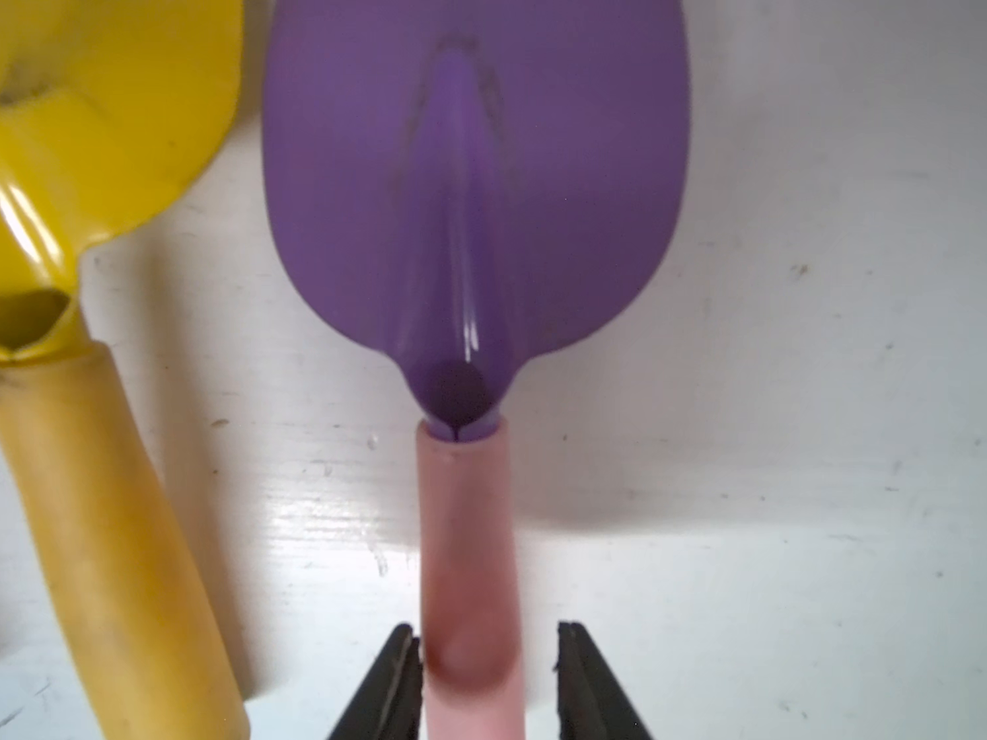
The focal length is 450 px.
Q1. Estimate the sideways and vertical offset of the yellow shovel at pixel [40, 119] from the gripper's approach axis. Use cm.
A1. 6.2 cm left, then 9.2 cm up

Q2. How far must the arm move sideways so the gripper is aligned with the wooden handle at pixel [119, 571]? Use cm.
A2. 6.8 cm left

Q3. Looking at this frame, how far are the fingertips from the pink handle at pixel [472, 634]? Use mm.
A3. about 14 mm

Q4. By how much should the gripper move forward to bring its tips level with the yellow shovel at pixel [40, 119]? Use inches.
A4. about 0.3 in

